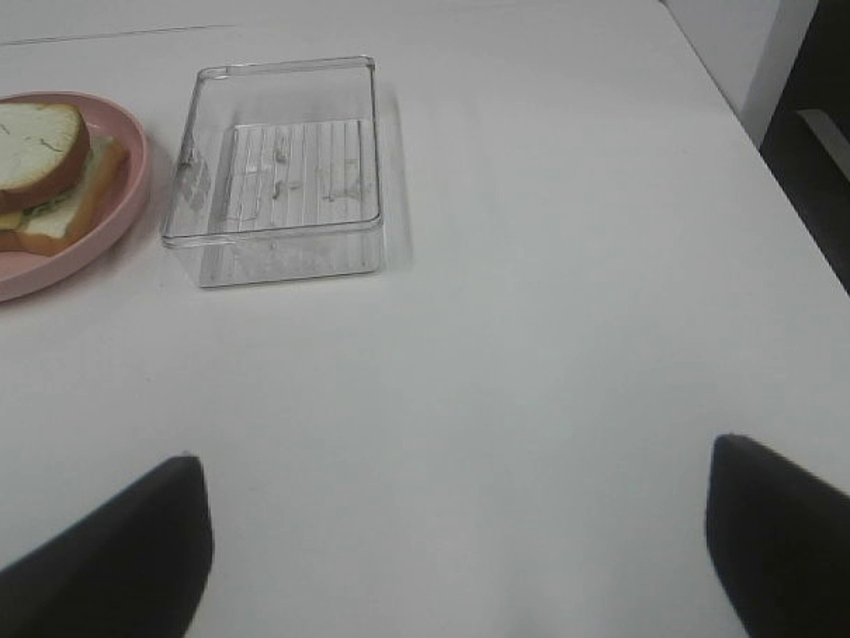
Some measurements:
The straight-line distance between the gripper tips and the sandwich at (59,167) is 17.7 in.
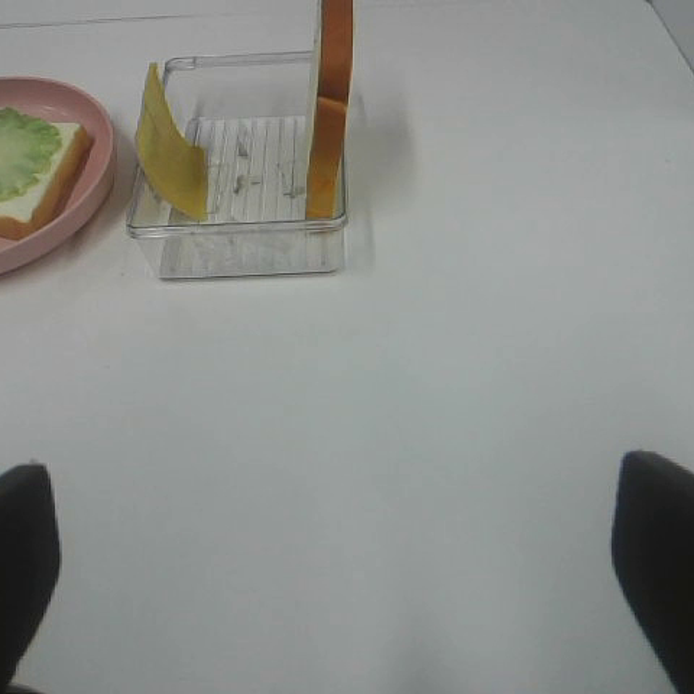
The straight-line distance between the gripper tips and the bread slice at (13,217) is 16.7 in.
